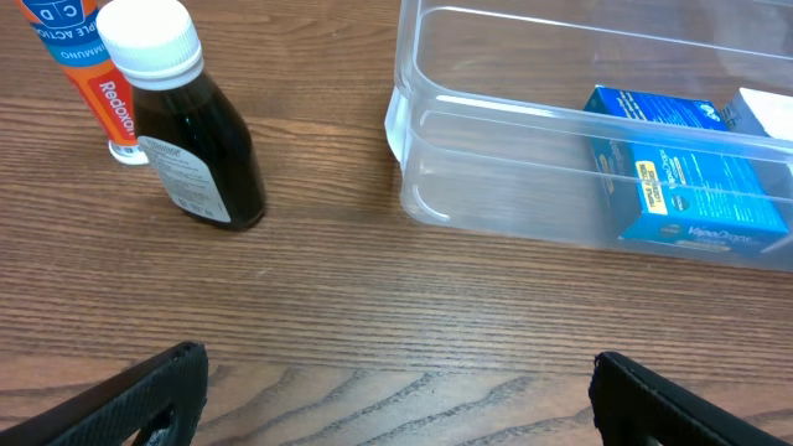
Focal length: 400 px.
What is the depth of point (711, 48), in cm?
38.0
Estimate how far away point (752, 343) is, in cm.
21.5
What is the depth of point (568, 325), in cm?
21.0
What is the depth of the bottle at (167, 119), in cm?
17.2
